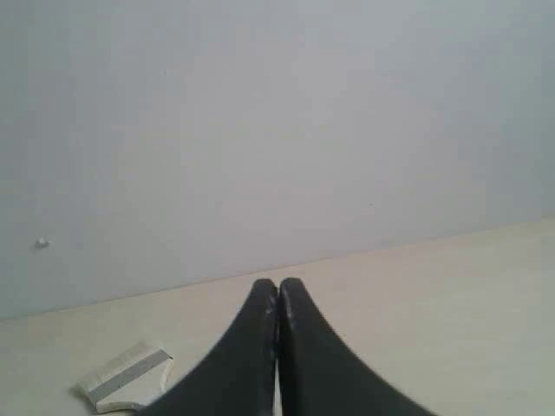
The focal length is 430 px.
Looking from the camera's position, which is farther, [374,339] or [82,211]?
[82,211]

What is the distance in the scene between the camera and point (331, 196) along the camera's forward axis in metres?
0.694

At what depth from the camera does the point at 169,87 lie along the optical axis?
0.647 m

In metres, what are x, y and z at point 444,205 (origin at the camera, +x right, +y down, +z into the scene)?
(0.274, 0.024, 0.697)

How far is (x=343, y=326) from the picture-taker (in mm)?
525

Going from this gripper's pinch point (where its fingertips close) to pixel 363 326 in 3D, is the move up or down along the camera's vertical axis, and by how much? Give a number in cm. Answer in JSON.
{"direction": "down", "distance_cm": 12.9}

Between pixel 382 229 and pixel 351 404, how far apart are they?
66.9 cm

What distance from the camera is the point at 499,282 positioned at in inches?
21.68

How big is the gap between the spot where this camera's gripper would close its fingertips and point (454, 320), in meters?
0.443

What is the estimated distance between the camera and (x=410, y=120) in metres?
0.657

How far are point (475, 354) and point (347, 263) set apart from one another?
0.267m

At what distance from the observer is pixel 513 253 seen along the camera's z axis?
61.6 centimetres

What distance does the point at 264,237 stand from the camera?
0.716 meters

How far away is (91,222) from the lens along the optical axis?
0.715 metres

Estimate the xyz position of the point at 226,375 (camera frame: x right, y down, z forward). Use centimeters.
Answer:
(-0.8, 3.1, 7.1)

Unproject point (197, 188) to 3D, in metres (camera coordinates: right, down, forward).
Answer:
(-0.127, -0.004, 0.694)

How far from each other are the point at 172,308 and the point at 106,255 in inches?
6.76

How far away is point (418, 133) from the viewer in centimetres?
66.4

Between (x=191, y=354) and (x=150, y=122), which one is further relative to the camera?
(x=150, y=122)

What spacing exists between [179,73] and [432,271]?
46.7cm

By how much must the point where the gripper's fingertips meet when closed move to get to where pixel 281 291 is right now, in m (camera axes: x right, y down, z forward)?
(0.000, -0.009, -0.013)

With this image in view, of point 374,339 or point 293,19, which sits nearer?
point 374,339

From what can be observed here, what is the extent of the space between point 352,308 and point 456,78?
14.55 inches

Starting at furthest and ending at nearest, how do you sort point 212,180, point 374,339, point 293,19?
point 212,180 → point 293,19 → point 374,339

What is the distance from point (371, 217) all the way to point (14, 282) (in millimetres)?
624

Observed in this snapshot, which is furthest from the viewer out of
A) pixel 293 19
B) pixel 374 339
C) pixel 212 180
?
pixel 212 180

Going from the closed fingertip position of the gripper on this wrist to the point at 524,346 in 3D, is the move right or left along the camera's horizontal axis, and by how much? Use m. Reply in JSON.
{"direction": "right", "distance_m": 0.249}
